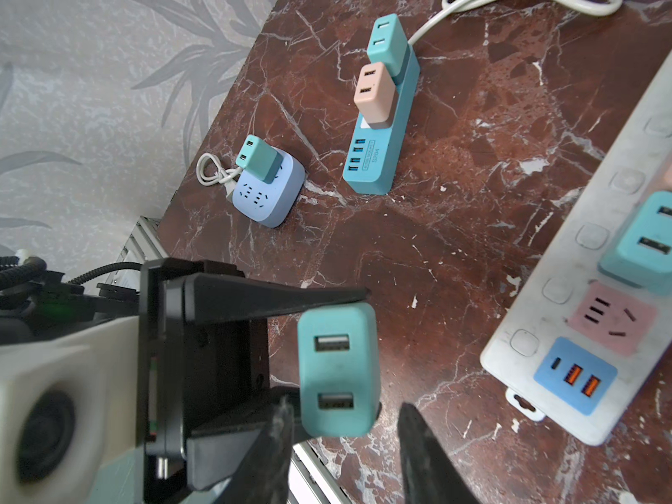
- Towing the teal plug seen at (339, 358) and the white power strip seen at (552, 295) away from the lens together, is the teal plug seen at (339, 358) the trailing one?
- Yes
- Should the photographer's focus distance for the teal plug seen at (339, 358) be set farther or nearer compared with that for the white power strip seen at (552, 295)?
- Nearer
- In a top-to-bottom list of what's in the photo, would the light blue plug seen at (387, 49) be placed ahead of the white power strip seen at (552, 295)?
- Yes
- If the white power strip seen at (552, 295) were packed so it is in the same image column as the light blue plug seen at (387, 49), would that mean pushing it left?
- Yes
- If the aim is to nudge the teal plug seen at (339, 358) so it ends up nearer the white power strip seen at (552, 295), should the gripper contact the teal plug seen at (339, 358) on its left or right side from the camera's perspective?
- Left
